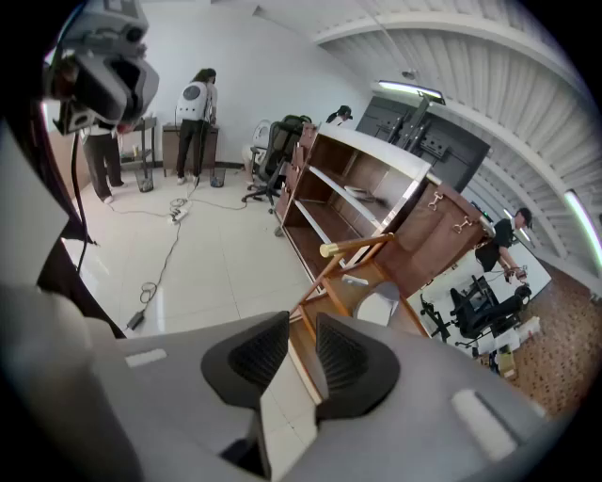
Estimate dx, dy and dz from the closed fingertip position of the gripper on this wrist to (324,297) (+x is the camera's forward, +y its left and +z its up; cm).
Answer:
(50.0, -11.2, -20.1)

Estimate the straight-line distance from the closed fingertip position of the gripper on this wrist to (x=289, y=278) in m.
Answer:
1.076

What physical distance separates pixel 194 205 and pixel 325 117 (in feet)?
9.315

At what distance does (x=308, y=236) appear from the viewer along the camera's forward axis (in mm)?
1354

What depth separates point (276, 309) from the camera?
0.927m

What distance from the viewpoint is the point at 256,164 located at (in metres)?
1.494

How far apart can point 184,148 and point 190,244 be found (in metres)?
1.286

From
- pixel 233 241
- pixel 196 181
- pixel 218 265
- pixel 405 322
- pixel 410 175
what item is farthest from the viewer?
pixel 196 181

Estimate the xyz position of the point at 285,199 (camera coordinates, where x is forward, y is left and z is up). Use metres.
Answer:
(1.286, 0.150, 0.386)

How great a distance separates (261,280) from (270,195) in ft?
3.841

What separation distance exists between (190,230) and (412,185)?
1.621 metres

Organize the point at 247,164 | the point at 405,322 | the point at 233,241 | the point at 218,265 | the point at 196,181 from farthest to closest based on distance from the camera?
the point at 247,164 → the point at 196,181 → the point at 233,241 → the point at 218,265 → the point at 405,322

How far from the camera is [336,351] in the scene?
0.250 feet

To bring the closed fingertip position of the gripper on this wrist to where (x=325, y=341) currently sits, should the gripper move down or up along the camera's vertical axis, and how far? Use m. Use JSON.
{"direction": "down", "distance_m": 0.019}

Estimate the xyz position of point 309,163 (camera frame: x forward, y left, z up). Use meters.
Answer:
(0.988, -0.063, 0.580)

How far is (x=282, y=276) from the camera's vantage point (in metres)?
1.141

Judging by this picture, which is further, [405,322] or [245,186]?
[245,186]

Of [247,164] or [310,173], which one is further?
[247,164]

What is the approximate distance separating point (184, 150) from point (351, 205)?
205.5 cm

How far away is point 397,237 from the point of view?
0.528m

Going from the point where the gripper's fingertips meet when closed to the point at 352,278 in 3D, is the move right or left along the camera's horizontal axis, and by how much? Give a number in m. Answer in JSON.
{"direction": "right", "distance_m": 0.164}

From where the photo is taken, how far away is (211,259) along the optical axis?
1021 millimetres

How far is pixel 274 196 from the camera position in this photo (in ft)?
6.149

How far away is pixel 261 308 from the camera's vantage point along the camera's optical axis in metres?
0.899

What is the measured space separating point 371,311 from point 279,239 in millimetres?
1200

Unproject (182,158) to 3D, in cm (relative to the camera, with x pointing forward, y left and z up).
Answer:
(133.9, 150.9, 104.2)

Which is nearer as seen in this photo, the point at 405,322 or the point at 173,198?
the point at 405,322
